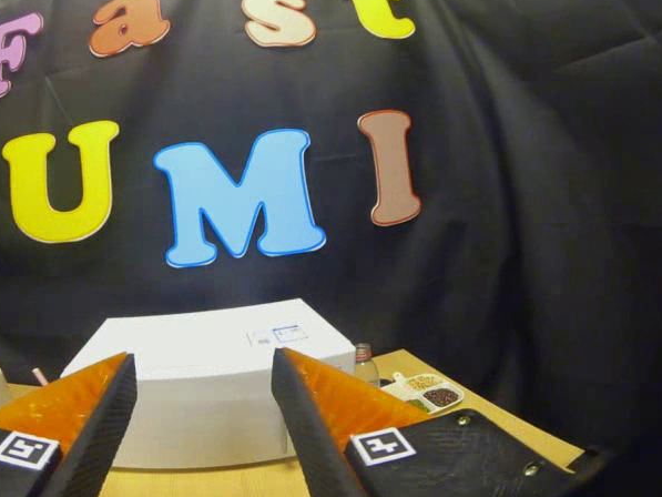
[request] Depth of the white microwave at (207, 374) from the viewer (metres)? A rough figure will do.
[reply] From the viewpoint of this photo, the white microwave at (207, 374) is 0.43 metres away.
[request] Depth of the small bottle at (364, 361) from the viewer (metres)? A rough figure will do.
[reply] From the viewpoint of this photo, the small bottle at (364, 361) is 0.54 metres away.
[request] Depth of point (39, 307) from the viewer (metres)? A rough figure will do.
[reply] From the viewpoint of this photo, point (39, 307) is 0.65 metres away.
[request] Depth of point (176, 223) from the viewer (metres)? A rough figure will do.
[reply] From the viewpoint of this photo, point (176, 223) is 0.72 metres away.
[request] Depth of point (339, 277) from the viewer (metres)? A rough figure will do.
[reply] From the viewpoint of this photo, point (339, 277) is 0.84 metres away.
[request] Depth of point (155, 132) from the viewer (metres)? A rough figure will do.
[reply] From the viewpoint of this photo, point (155, 132) is 0.69 metres away.
